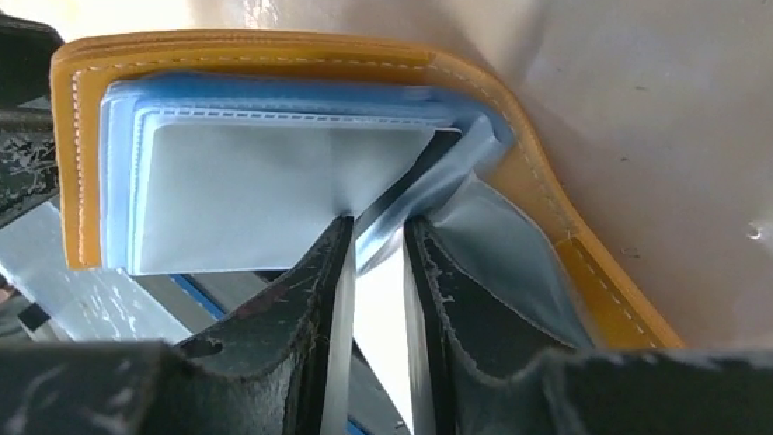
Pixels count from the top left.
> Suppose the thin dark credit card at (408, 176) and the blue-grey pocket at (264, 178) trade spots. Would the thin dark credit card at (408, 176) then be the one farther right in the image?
No
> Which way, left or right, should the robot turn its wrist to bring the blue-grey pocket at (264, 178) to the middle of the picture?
Left
